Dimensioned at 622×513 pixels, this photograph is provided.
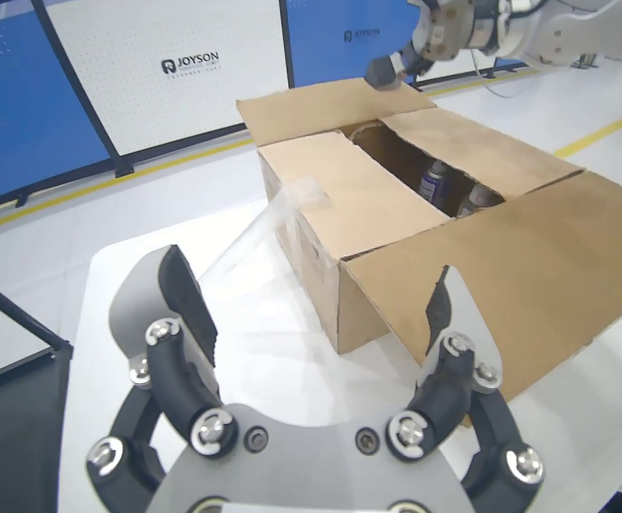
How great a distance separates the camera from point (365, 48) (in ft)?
7.553

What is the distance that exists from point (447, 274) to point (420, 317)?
52 millimetres

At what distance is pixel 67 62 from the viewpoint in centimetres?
147.8

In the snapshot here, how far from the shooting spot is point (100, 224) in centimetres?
156.1

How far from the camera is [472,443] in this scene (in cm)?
24.0

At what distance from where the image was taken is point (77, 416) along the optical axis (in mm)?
278

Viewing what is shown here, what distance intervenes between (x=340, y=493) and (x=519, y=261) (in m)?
0.195

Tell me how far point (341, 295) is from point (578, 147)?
8.632ft

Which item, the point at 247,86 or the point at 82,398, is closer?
the point at 82,398

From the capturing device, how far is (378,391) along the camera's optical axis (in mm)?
281

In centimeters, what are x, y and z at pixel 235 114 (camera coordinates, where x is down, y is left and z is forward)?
(-122.6, 65.3, 224.8)

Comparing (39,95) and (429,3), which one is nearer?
(429,3)

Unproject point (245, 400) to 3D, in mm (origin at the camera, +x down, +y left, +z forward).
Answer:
(157, 71, 285)

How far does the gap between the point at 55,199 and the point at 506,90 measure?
419.9 centimetres

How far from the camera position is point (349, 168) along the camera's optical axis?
291mm

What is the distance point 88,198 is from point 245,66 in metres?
1.549

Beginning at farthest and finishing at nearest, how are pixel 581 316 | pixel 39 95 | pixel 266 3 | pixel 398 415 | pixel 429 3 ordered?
pixel 266 3
pixel 39 95
pixel 429 3
pixel 581 316
pixel 398 415

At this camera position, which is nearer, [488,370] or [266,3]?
[488,370]

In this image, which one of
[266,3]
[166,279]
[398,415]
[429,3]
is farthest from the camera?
[266,3]

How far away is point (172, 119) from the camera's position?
2.025m

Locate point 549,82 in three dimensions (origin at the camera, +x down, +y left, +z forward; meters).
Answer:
(-1.969, -2.696, 2.755)

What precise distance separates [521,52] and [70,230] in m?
2.125

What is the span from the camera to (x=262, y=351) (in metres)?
0.322
